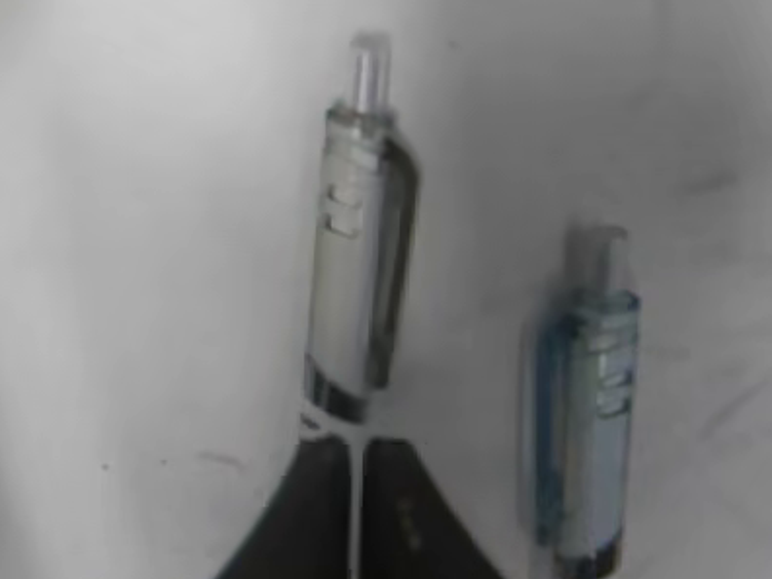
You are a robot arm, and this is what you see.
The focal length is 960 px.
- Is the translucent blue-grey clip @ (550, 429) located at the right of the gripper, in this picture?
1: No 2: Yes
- 2
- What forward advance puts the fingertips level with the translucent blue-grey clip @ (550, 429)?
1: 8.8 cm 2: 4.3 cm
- 2
